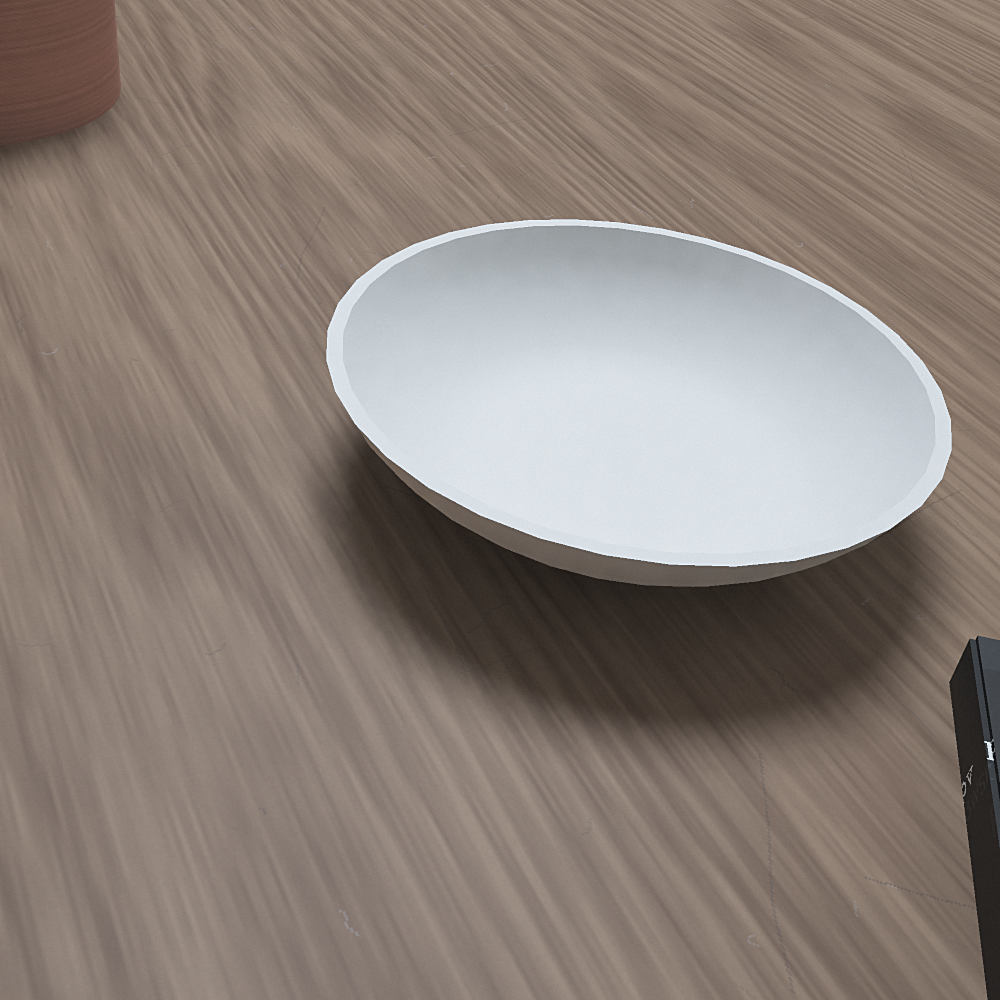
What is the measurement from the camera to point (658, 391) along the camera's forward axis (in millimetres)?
282

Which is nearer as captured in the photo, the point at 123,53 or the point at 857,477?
the point at 857,477

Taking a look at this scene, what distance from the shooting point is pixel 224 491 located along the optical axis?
0.803 ft

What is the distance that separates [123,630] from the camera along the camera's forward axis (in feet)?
0.70

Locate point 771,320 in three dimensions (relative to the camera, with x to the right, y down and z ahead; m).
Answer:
(0.061, -0.040, 0.286)

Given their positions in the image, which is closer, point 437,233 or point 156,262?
point 156,262

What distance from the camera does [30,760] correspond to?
190mm

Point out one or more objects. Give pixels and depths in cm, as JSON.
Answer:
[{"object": "bowl", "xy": [637, 401], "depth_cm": 27.8}]

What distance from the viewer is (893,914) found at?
0.19 metres

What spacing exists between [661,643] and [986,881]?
0.213 feet

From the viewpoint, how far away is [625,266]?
294mm

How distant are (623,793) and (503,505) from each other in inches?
2.63

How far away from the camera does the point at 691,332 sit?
291 millimetres

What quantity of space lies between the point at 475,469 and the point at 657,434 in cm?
4.2

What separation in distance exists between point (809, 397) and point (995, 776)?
4.04 inches

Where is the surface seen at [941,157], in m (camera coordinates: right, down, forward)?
(0.146, -0.113, 0.423)

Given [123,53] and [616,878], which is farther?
[123,53]

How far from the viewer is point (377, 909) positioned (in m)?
0.18
